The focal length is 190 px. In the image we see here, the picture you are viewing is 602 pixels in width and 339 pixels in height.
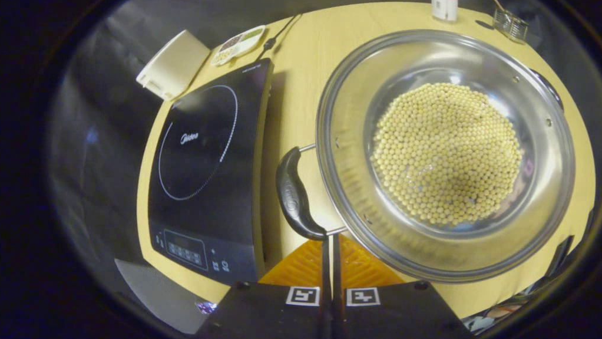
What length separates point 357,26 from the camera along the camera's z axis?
0.890ft

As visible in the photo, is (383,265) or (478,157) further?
(478,157)

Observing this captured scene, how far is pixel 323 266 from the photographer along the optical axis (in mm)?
97

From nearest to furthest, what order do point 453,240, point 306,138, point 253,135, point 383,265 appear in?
point 383,265
point 453,240
point 253,135
point 306,138

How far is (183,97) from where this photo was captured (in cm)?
30.5

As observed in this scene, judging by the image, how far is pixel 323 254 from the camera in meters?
0.109

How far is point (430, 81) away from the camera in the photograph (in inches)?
6.85

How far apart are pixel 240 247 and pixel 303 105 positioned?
0.216 m

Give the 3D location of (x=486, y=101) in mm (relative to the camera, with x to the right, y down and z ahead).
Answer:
(230, -96, 135)

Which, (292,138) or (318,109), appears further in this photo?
(292,138)

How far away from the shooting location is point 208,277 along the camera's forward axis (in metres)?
0.184

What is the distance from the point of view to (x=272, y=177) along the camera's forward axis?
9.32 inches

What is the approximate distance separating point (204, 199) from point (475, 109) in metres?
0.354

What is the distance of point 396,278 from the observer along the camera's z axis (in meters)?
0.076

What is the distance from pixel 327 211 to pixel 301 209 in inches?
2.97

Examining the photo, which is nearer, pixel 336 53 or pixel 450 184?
pixel 450 184

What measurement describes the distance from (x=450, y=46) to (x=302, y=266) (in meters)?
0.291

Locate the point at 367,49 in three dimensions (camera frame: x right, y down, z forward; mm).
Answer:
(65, -144, 152)

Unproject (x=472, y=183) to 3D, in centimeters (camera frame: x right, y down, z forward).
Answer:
(17.6, 2.1, 13.6)

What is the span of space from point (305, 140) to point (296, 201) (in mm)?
118

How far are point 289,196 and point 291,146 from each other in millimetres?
114

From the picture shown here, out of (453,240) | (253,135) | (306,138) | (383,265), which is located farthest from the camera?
(306,138)

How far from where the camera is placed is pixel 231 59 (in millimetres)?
386
